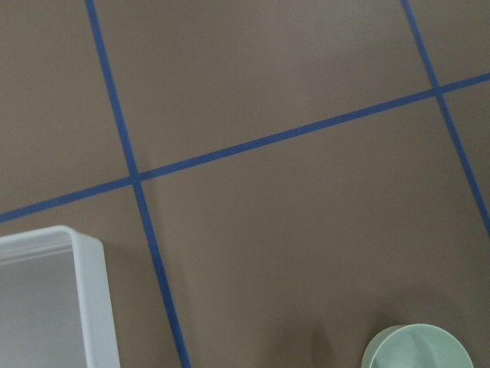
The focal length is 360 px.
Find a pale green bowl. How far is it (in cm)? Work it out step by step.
Pixel: (410, 345)
Endpoints: (367, 346), (462, 346)
Apparent size = 462 − 367 = 95 px
True size ≈ 9.8 cm
Distance = focal length × true size ÷ apparent size = 360 × 9.8 ÷ 95 = 37.1 cm
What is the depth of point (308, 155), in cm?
43.5
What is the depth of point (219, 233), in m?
0.41
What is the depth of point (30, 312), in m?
0.38
